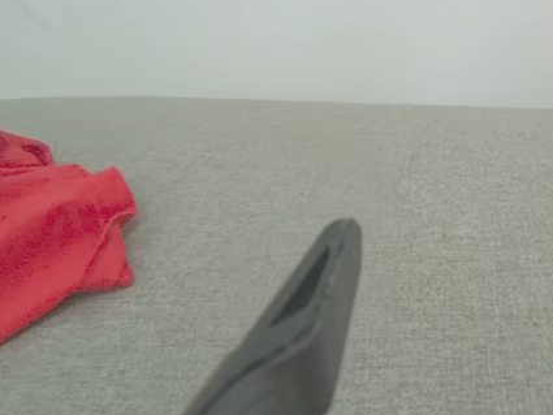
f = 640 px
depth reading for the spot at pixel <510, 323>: 24 centimetres
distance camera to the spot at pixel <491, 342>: 23 centimetres
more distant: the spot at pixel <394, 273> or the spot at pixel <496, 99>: the spot at pixel <496, 99>
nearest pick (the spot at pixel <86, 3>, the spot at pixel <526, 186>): the spot at pixel <526, 186>
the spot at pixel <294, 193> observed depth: 34 centimetres
